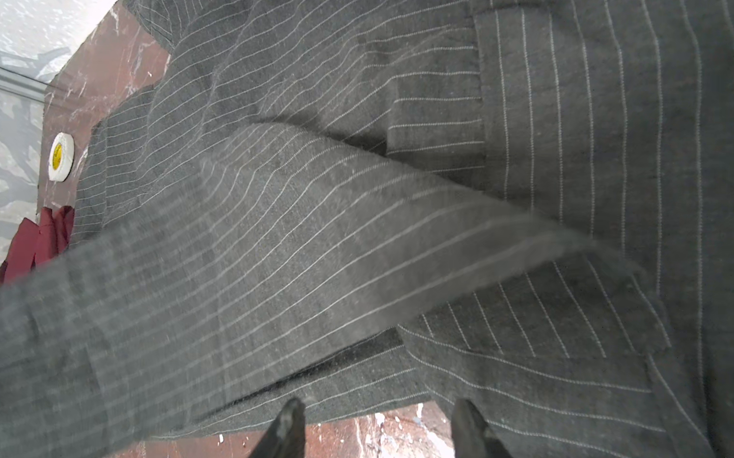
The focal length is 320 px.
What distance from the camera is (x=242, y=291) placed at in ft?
0.736

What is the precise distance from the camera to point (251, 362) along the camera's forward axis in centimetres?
21.3

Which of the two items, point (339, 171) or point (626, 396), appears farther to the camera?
point (339, 171)

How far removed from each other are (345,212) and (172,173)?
233mm

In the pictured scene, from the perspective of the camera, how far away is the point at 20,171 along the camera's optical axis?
2.114 ft

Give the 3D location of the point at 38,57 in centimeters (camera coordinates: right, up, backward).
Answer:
(-60.3, 29.7, -61.0)

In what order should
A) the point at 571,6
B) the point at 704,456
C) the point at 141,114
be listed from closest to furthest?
1. the point at 704,456
2. the point at 571,6
3. the point at 141,114

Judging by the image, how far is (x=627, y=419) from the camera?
11.5 cm

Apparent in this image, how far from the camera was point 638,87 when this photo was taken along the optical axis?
0.434 ft

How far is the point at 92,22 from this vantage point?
0.553m

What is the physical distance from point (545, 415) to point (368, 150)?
0.464 feet

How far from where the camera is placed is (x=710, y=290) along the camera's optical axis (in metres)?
0.116

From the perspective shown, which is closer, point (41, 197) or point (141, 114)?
point (141, 114)

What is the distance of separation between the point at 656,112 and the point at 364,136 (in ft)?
0.430

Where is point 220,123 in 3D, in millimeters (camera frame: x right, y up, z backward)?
(-126, 86, -284)

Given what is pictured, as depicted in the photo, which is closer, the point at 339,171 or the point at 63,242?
the point at 339,171

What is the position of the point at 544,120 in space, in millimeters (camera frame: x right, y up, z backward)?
(83, 48, -150)

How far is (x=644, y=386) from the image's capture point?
0.114 m

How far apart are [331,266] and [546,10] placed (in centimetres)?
16.1

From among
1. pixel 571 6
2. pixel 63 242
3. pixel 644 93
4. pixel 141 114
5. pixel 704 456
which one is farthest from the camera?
pixel 63 242

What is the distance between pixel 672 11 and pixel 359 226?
0.512ft

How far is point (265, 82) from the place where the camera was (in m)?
0.273

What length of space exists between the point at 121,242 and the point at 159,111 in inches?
5.99
